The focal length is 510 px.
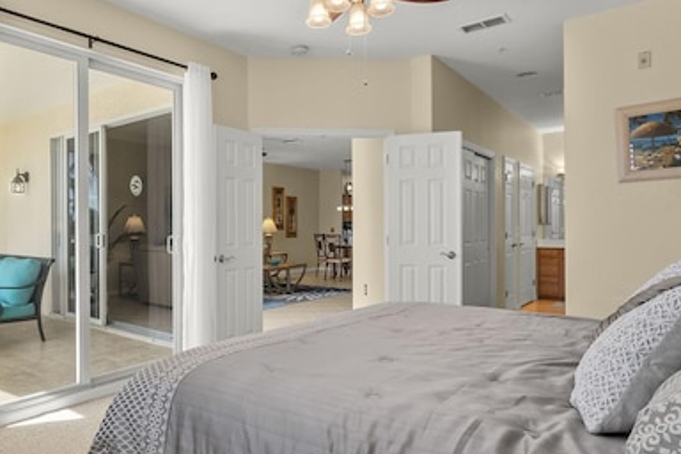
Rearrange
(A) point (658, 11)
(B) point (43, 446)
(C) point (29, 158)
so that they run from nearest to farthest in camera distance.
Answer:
(B) point (43, 446), (C) point (29, 158), (A) point (658, 11)

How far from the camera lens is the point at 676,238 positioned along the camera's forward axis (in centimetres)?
412

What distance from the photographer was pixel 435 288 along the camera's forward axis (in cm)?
488

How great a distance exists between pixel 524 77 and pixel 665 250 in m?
2.57

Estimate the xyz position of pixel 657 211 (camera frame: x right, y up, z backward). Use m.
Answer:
(2.23, 0.10, -4.18)

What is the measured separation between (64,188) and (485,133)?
491 centimetres

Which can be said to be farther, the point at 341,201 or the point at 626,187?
the point at 341,201

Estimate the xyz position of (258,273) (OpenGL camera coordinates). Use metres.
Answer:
(-0.80, -0.45, -4.77)

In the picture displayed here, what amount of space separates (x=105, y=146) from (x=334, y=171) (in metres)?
9.88

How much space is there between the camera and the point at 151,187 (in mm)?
4136

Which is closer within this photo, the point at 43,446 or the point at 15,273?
the point at 43,446

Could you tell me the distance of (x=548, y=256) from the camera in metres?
8.48

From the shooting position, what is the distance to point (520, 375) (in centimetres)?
161

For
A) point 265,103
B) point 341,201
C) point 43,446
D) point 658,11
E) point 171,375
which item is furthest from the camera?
point 341,201

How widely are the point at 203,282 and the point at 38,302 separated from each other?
1271mm

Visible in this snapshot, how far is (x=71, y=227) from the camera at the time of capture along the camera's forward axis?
3.37 metres

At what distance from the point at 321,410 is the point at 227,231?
11.1 ft

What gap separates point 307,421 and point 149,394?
52 centimetres

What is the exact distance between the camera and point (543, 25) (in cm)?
454

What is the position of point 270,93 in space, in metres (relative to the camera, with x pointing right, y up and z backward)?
(-0.70, 1.28, -4.91)

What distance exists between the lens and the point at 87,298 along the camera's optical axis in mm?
3366

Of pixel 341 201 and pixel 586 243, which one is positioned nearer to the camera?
pixel 586 243

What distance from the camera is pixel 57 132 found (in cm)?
344
